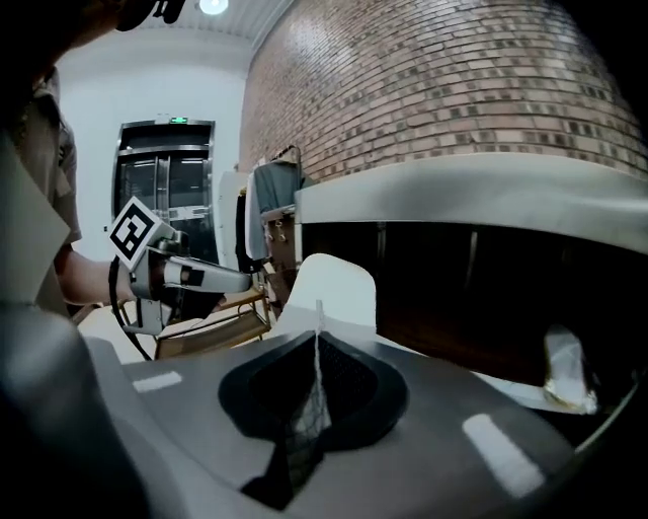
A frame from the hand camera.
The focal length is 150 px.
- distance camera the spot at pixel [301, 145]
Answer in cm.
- 109.5 cm
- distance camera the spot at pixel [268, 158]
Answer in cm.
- 154.6 cm
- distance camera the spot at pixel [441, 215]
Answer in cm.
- 14.6 cm
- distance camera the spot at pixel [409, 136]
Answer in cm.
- 53.0 cm
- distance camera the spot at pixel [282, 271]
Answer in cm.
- 43.5 cm
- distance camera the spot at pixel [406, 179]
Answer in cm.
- 17.0 cm
